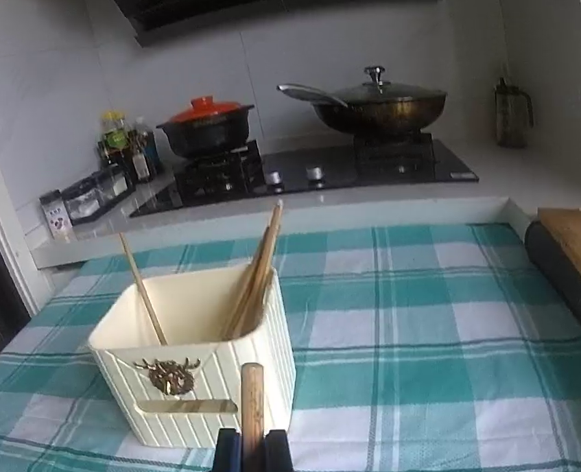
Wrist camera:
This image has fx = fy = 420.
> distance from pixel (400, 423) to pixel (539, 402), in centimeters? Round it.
approximately 14cm
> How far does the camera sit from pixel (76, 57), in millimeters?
approximately 1119mm
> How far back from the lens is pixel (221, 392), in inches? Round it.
approximately 13in
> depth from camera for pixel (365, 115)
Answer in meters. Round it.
approximately 0.85m
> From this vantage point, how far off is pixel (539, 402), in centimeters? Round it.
approximately 33cm
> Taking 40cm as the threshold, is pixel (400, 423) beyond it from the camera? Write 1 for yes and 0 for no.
0
